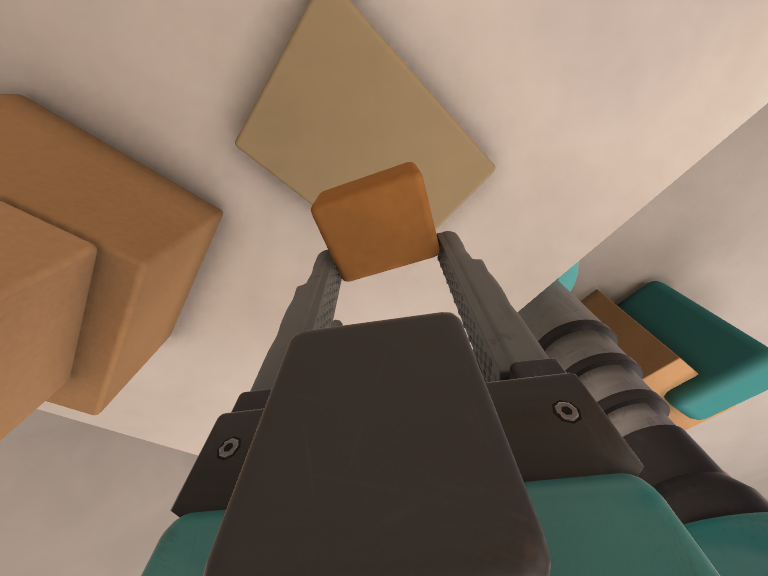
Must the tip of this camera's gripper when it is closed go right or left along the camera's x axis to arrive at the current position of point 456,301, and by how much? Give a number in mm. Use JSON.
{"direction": "right", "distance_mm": 29}

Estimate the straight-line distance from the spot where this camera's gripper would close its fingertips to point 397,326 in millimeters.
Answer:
121

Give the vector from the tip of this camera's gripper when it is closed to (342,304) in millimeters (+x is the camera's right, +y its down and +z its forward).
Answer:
(-63, 44, 251)

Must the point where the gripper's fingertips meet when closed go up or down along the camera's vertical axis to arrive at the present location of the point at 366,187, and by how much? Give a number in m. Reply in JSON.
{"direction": "up", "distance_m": 0.026}

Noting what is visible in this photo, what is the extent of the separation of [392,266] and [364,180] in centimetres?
4.5

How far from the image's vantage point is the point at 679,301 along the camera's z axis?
1.117 m

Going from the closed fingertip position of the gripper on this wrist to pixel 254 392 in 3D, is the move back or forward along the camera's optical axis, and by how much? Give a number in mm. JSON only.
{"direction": "back", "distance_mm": 88}

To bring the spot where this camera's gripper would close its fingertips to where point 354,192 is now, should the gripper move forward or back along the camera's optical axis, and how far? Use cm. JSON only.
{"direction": "back", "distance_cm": 3.7}

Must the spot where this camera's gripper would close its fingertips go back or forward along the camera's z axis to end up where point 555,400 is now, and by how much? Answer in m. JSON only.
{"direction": "back", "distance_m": 0.111}

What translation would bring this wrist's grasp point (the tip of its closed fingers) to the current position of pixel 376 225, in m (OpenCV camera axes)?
(-0.006, -0.010, -0.030)

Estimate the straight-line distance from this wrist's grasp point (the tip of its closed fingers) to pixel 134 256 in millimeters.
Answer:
205

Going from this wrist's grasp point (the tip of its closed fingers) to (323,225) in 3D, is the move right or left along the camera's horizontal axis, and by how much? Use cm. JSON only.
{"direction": "left", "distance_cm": 3.1}

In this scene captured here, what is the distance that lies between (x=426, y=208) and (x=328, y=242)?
0.165ft

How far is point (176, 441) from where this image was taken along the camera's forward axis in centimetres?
59.8

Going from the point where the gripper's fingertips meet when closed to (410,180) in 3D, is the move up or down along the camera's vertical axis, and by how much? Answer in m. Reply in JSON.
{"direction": "up", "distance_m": 0.028}

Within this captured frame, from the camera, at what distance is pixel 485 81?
279mm

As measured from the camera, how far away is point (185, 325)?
43.4 centimetres

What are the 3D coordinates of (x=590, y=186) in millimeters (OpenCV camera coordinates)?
(242, -119, 335)

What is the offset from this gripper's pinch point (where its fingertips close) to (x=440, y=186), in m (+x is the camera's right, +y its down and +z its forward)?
(0.058, -0.089, 0.140)

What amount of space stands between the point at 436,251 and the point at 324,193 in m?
0.065
